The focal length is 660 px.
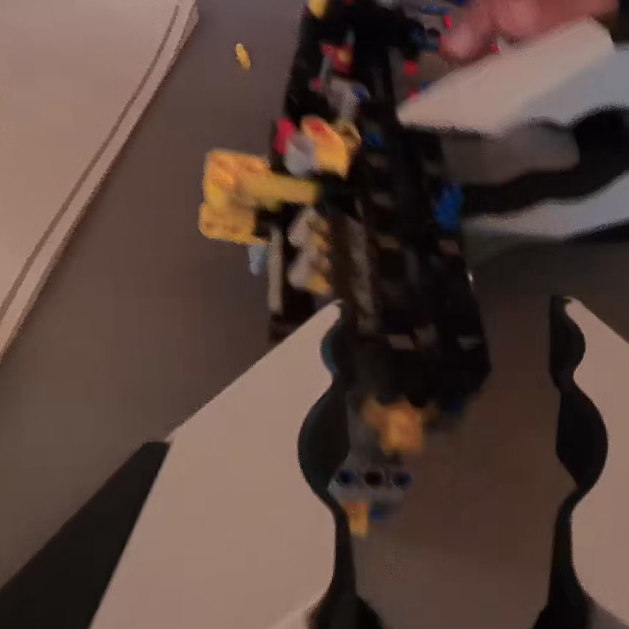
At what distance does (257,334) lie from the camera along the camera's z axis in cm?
26.8

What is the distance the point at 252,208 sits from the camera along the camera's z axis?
0.705ft

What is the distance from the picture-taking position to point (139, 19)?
1.325 ft

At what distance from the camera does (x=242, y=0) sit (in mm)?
445

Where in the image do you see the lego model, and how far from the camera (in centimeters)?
(374,224), 17.1 centimeters

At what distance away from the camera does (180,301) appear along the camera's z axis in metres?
0.28

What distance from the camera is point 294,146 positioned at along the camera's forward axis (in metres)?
0.18

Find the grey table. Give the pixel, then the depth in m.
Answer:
(119, 343), 0.260 m

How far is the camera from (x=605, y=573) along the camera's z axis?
0.217ft

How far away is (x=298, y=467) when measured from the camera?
0.292 feet

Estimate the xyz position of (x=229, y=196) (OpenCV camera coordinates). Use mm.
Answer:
(-20, -31, 193)
